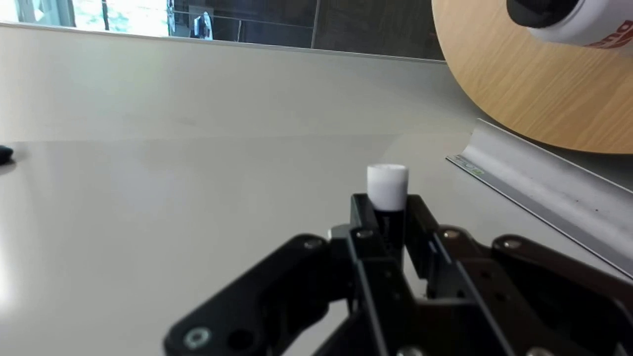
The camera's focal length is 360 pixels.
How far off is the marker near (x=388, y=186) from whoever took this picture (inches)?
6.1
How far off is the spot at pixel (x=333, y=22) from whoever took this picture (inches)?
99.8
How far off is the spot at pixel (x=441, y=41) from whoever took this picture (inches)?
31.1
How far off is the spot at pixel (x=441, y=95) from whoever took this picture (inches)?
33.7
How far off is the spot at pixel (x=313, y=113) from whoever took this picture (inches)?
23.7
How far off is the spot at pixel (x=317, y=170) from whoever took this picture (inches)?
15.2
